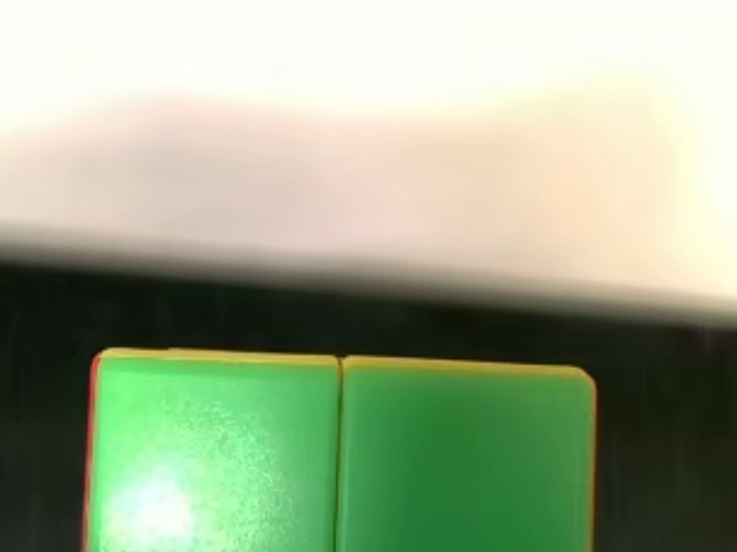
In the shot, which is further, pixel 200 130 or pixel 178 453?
pixel 200 130

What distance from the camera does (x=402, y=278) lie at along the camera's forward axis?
20.9 cm

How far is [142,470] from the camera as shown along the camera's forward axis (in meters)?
0.084

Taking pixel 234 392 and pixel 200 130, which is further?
pixel 200 130

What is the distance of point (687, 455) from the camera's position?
0.973 ft

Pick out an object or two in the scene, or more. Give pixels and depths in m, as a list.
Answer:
- shelf (290, 86): 0.214 m
- colour cube (336, 485): 0.084 m

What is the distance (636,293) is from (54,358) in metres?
0.178

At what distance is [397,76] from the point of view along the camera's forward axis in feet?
0.739

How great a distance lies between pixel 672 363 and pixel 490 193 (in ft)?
0.437

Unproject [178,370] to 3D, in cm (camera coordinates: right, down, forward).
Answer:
(-2.1, 1.0, 8.6)

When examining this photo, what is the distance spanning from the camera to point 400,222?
0.210 metres

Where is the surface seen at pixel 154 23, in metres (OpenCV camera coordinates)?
(-0.056, -0.065, 0.209)

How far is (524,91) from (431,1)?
0.037 m

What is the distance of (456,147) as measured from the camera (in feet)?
0.732

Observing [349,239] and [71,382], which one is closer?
[349,239]

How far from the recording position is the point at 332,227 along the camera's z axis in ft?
0.667

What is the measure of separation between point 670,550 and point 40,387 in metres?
0.223

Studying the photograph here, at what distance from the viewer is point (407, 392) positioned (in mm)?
86
